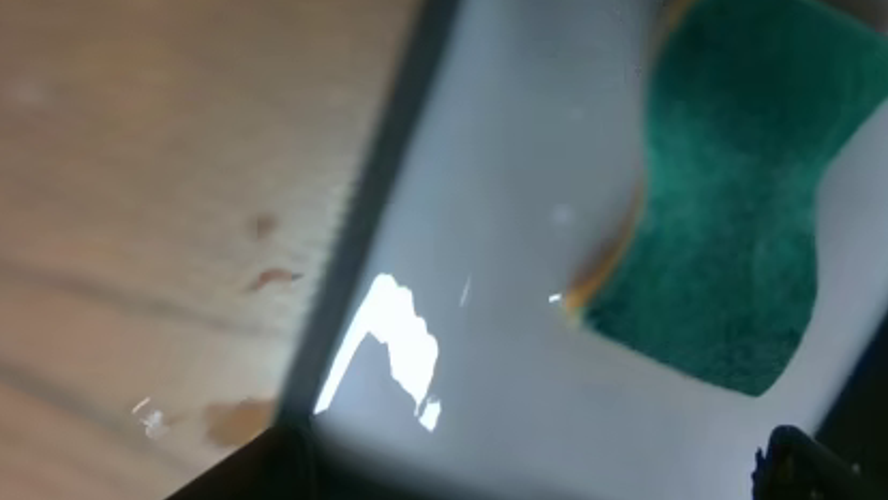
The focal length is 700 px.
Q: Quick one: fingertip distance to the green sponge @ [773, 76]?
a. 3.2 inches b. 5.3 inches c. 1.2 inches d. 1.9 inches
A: b.
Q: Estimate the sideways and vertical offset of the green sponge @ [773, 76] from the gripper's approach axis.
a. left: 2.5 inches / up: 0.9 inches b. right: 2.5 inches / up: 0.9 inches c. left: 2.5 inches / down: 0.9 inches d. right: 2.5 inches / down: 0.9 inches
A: b.
